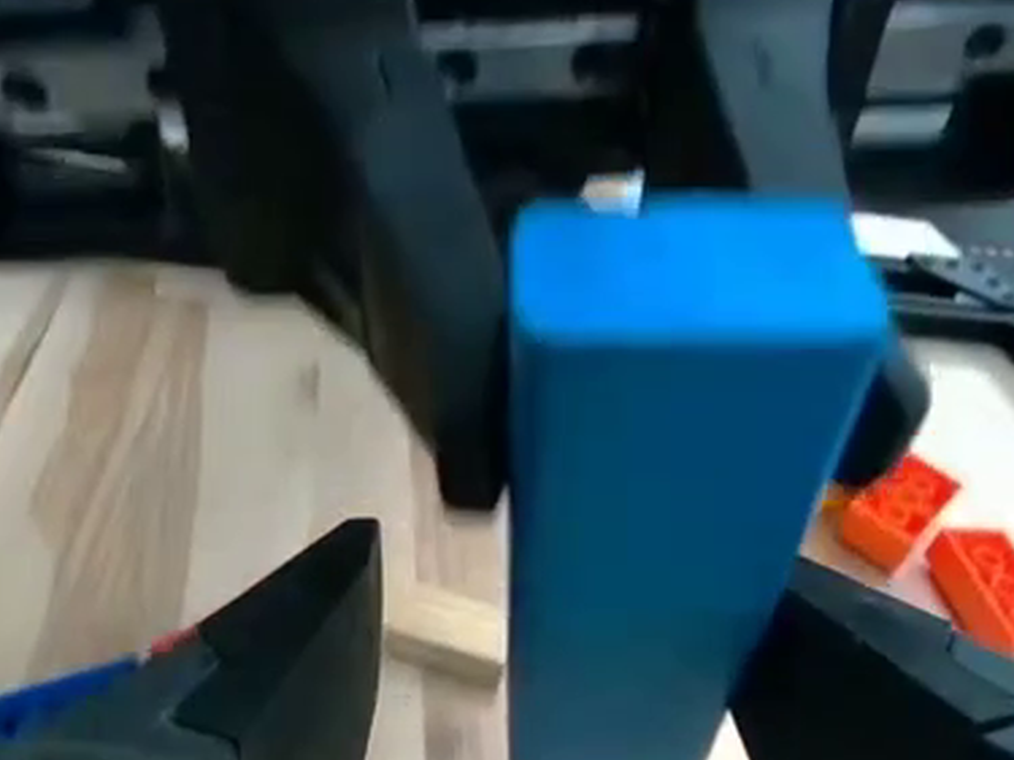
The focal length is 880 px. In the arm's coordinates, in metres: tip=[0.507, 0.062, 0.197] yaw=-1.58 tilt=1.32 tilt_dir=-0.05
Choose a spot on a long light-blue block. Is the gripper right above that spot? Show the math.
Long light-blue block: at (685, 458)
Where the gripper would land: below the image
Gap right in the image: about 0.000 m
Gap up in the image: about -0.026 m (as if seen from straight overhead; perspective puts the point's pixel above the landing spot)
Image right, in the arm's axes = (cos(yaw), sin(yaw)) = (cos(-1.58), sin(-1.58)) = (-0.009, -1.000)
Image up, in the arm's axes = (-sin(yaw), cos(yaw)) = (1.000, -0.009)
Move = gap right * image right + gap up * image up = 0.000 * (-0.009, -1.000) + (-0.026) * (1.000, -0.009) = (-0.026, 0.000) m
New position = tip + move = (0.507, 0.062) + (-0.026, 0.000) = (0.481, 0.062) m
Distance to move = sqrt((-0.026)^2 + 0.000^2) = 0.026 m
Lined up (within 0.02 m)? 0.026 >= 0.02, so no
